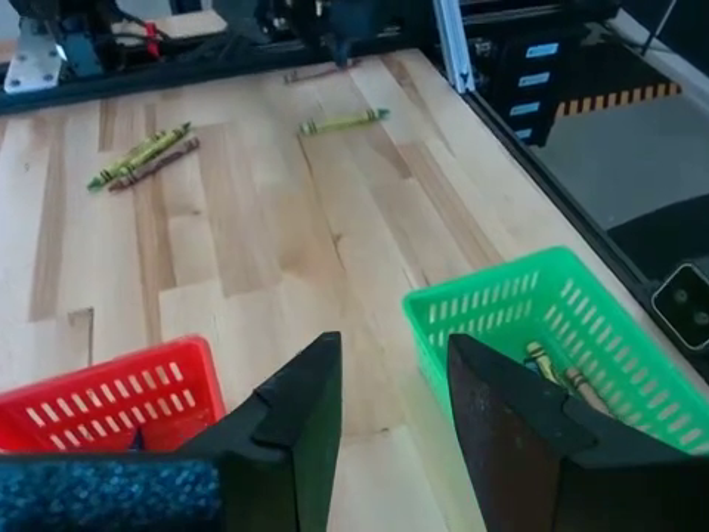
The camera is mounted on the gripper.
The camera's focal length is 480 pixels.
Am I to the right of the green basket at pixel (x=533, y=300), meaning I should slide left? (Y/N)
N

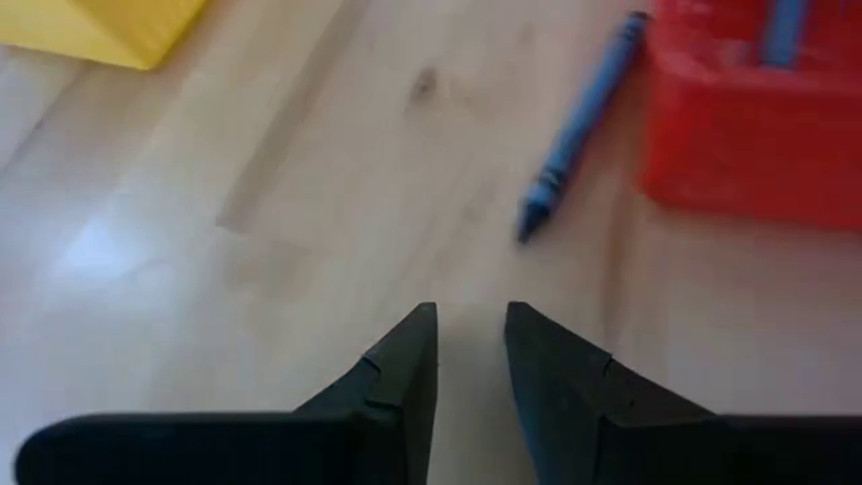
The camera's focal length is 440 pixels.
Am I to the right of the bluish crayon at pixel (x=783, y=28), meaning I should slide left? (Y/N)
N

